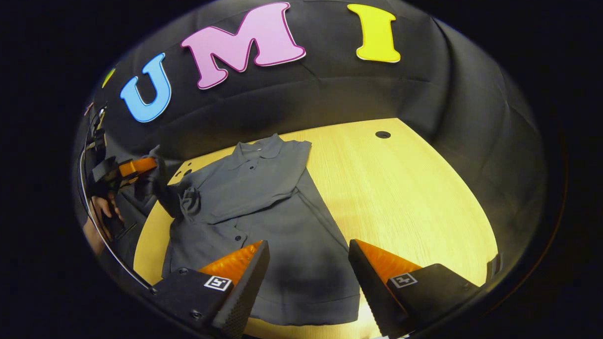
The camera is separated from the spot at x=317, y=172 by 17 inches.
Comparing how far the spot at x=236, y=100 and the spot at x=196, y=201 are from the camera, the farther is the spot at x=236, y=100.
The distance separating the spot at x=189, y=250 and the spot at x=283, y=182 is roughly 13 inches.
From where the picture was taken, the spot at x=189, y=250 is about 11 inches away.
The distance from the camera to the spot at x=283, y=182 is 16 inches.
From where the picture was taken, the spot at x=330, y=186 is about 15 inches away.
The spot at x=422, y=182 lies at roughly 12 inches from the camera.
